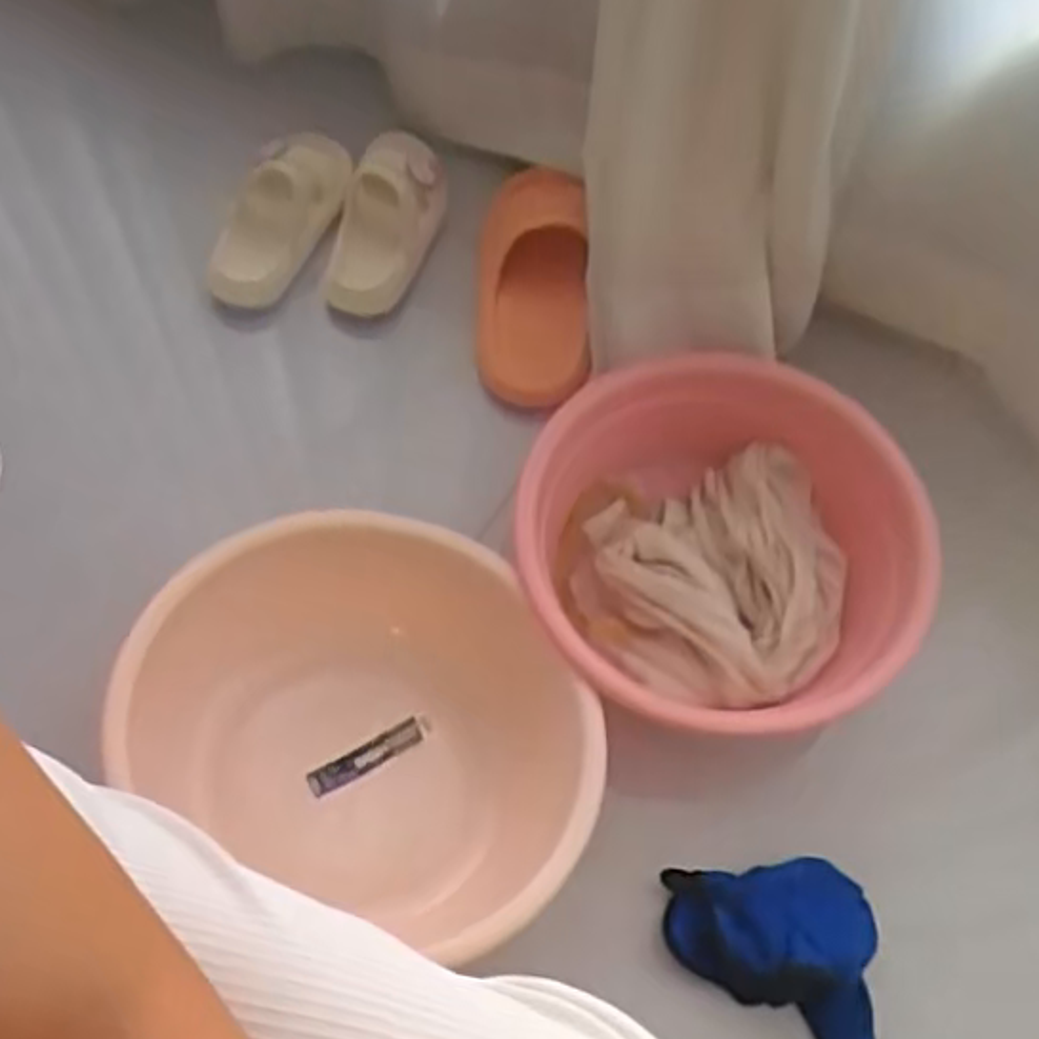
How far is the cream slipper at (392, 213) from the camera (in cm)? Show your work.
Opposite edges: (417, 137), (354, 318)
Actual span across the view ≈ 16.7 cm
Span in the image = √((417 − 354)² + (318 − 137)²) = 192 px
Focal length ≈ 1120 px
Depth = focal length × actual span ÷ span in the image = 1120 × 16.7 ÷ 192 = 97.4 cm
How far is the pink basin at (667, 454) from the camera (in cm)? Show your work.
Opposite edges: (514, 544), (939, 544)
Actual span across the view ≈ 32.7 cm
Span in the image = 939 − 514 = 425 px
Depth = focal length × actual span ÷ span in the image = 1120 × 32.7 ÷ 425 = 86.2 cm
